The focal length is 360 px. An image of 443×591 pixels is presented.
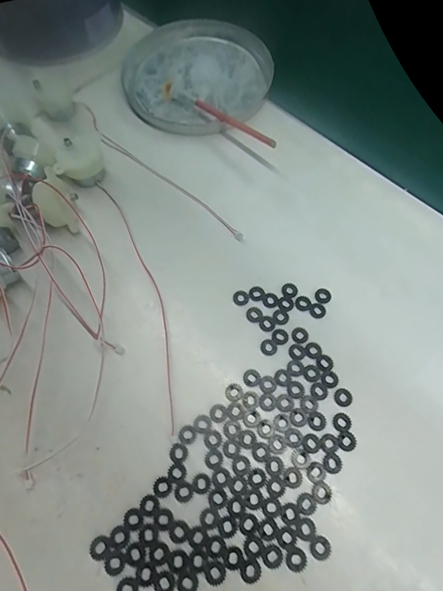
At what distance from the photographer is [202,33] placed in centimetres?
35.4

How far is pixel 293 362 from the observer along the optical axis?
0.740ft

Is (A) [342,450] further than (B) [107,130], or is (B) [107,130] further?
(B) [107,130]

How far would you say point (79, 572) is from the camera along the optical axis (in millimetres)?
181

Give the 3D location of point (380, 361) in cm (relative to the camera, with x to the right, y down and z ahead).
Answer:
(9.9, 4.1, 22.6)

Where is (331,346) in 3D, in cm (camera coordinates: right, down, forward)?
(7.0, 3.2, 23.0)

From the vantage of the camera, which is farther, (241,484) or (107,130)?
(107,130)

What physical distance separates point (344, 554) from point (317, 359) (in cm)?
10.2

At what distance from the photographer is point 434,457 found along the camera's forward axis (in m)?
0.20

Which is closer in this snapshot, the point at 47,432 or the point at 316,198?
the point at 47,432

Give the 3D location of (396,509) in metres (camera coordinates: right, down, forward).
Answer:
(0.094, 0.114, 0.193)

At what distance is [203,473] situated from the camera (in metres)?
0.20

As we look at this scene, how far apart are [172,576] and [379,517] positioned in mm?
112

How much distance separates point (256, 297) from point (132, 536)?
6.02 inches

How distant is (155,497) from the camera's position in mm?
196

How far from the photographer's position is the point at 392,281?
0.25m

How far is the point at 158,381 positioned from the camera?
21.6 cm

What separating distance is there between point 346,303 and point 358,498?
11.5cm

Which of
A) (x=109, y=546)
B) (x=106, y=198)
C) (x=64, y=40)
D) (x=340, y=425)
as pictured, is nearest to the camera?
(x=109, y=546)

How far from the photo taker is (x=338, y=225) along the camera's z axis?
0.27m

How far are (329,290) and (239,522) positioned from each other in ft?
0.49

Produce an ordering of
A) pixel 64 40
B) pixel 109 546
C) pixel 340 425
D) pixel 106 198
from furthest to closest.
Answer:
pixel 64 40
pixel 106 198
pixel 340 425
pixel 109 546

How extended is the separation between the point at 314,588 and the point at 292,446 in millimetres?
66
